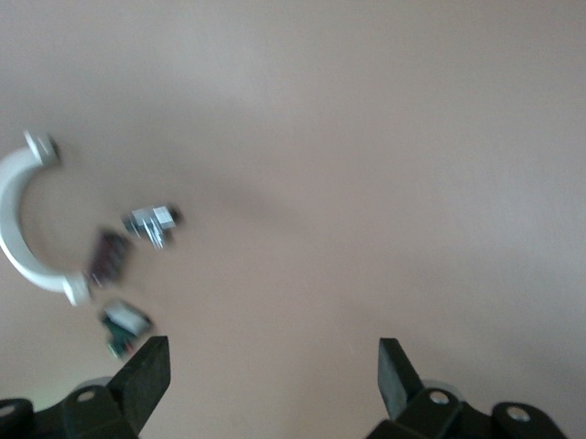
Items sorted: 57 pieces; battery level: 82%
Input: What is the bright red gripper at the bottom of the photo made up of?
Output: The gripper is black, not red.
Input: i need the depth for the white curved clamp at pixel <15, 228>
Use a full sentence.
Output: Seen from the camera, the white curved clamp at pixel <15, 228> lies at a depth of 44.7 cm.
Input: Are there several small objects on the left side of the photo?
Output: Yes, several small objects are on the left side.
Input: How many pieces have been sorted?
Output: 57 pieces
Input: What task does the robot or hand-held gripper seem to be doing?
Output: Possibly picking up small objects
